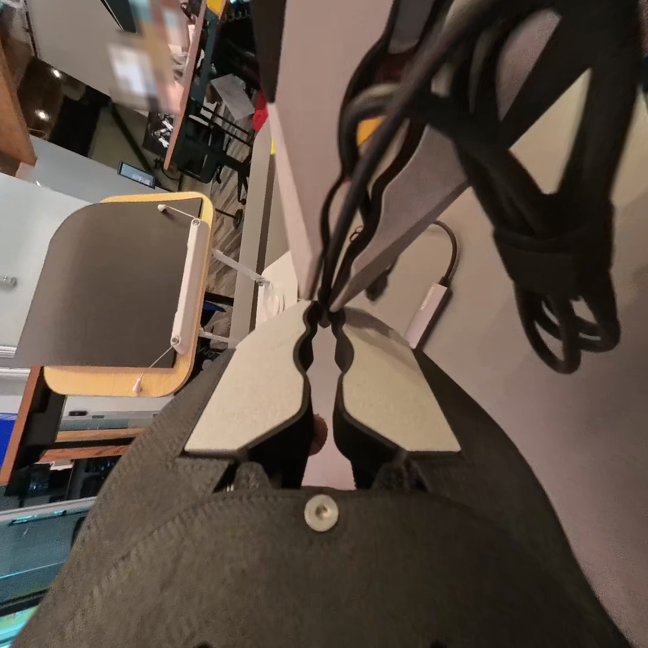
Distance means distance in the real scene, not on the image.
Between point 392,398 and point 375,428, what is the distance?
0.037 ft

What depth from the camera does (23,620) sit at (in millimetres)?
3040

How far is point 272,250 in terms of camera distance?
61.4 cm

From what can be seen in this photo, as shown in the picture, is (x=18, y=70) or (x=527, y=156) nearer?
(x=527, y=156)

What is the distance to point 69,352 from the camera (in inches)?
16.23

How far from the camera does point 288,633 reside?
1.46 inches

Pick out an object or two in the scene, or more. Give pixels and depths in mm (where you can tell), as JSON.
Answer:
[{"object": "slim silver hub", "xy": [429, 311], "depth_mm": 264}, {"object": "strapped coil", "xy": [561, 267], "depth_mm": 73}, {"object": "black usb-c cable", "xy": [354, 196]}, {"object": "table", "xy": [561, 437], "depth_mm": 180}]

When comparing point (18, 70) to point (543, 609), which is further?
point (18, 70)

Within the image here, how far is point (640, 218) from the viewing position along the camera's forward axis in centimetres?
16.9

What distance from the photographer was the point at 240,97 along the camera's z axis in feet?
10.005

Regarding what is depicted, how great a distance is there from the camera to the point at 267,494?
5.2 centimetres

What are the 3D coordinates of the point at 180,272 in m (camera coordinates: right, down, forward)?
(-0.222, -0.080, 0.419)

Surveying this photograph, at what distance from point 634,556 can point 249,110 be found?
162.08 inches

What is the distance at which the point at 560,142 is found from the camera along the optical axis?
21.0 cm

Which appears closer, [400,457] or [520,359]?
[400,457]

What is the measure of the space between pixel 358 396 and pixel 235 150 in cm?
495.5

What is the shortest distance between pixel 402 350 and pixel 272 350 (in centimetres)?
4.5

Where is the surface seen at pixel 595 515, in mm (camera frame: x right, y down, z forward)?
(162, 115, 162)
